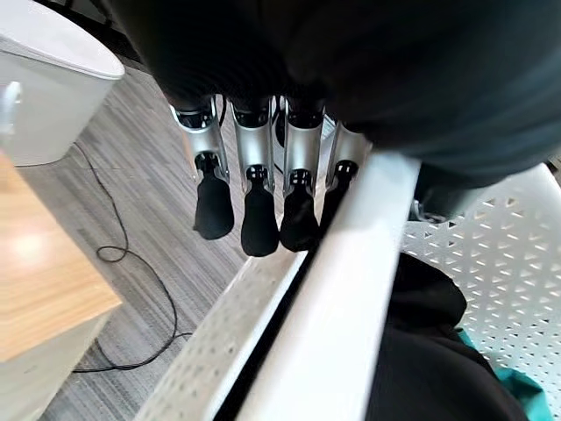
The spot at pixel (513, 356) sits 24.3 cm from the camera.
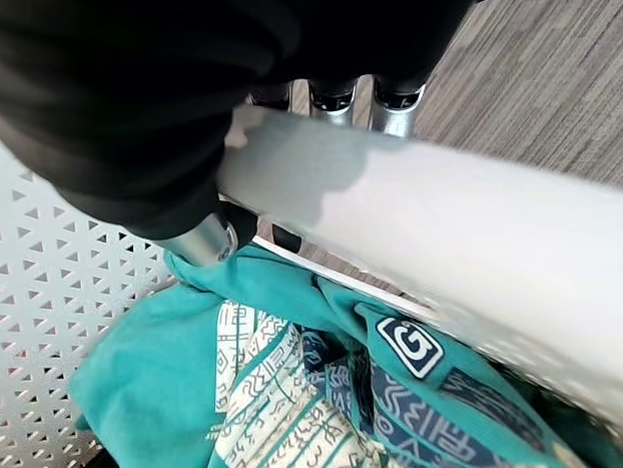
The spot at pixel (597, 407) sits 10.8 cm from the camera.
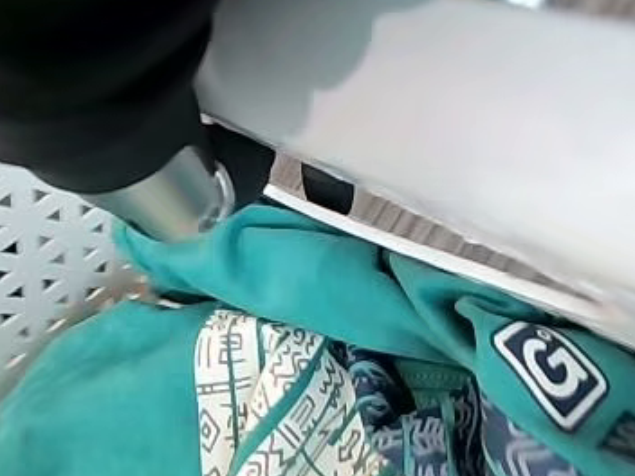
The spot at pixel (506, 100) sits 7.5 cm from the camera.
